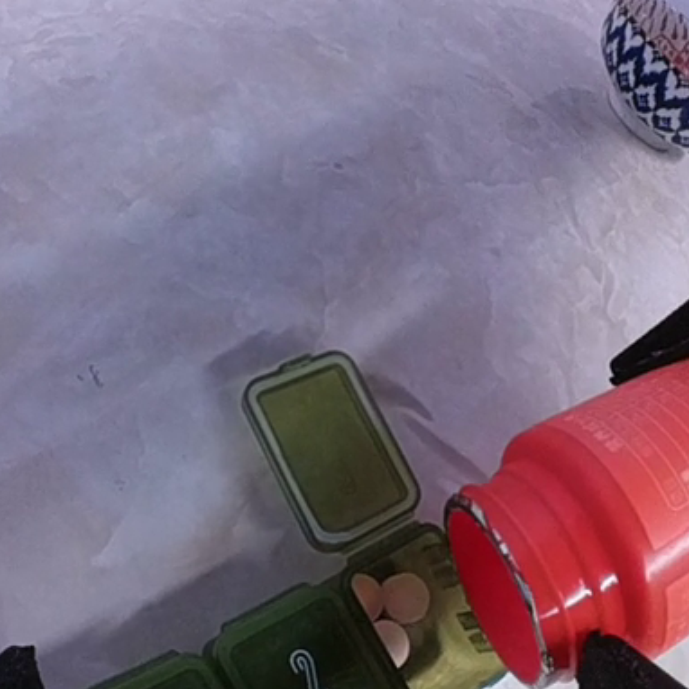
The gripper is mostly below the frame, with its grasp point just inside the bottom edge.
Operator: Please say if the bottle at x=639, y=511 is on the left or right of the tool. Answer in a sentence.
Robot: The lateral correction needed for the bottle at x=639, y=511 is to the right.
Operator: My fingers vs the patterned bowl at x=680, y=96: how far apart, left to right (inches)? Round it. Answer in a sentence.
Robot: The TCP must translate sideways to align with the patterned bowl at x=680, y=96, by 7 in to the right.
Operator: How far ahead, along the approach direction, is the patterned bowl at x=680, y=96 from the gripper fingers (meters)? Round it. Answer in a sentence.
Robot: Measured along the approach axis, the fingertips are short of the patterned bowl at x=680, y=96 by 0.21 m.
